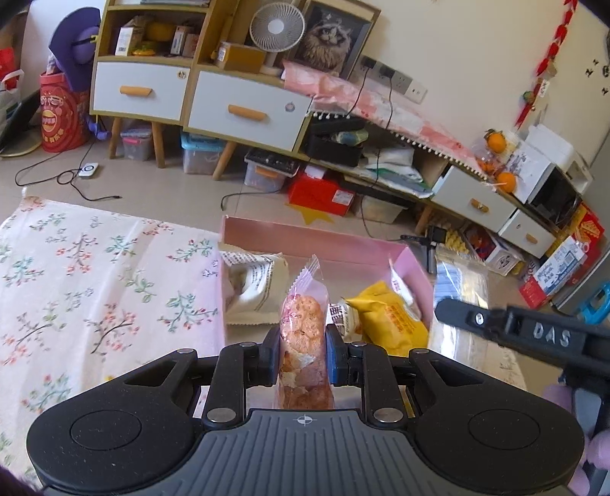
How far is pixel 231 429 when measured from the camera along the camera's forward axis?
5.6cm

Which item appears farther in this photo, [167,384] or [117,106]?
[117,106]

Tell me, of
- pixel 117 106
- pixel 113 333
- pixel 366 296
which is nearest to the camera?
pixel 113 333

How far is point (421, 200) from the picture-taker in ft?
3.417

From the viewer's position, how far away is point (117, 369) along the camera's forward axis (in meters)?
0.183

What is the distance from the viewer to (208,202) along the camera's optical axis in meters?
0.892

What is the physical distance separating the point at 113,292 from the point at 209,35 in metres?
0.829

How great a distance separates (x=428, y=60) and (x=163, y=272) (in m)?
1.241

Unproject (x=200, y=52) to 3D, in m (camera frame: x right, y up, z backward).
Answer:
(-0.317, 0.633, -0.635)

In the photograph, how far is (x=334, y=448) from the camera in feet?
0.164

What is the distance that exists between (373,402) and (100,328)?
0.782 feet

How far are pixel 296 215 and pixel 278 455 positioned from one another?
984mm

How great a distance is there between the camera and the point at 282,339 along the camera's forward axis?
129 millimetres

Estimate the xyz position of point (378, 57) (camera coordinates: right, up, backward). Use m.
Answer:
(0.286, 0.814, -0.885)

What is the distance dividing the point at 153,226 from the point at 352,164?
780mm

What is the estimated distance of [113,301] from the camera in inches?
8.67

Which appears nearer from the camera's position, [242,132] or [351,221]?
[242,132]

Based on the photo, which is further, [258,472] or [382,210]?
[382,210]

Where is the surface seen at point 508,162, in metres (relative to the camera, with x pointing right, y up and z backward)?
(1.021, 0.509, -1.102)

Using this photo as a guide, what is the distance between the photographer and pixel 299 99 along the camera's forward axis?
77.0cm

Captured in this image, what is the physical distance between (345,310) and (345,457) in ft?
0.646

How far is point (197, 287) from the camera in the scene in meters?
0.270

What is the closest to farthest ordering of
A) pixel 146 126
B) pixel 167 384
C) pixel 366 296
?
pixel 167 384, pixel 366 296, pixel 146 126
